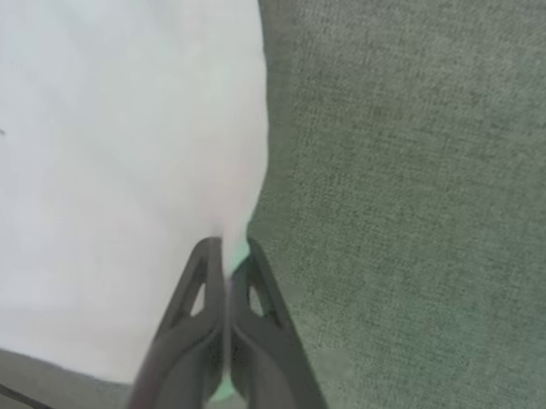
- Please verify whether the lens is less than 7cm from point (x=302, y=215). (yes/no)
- no
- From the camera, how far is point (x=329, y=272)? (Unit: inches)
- Depth: 6.1in.
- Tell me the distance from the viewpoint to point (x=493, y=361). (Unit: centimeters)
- Approximately 14.7cm.
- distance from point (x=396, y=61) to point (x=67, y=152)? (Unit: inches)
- Roughly 4.3in.
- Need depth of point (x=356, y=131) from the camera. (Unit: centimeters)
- Roughly 15.0cm.
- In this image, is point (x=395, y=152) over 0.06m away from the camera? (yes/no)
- yes
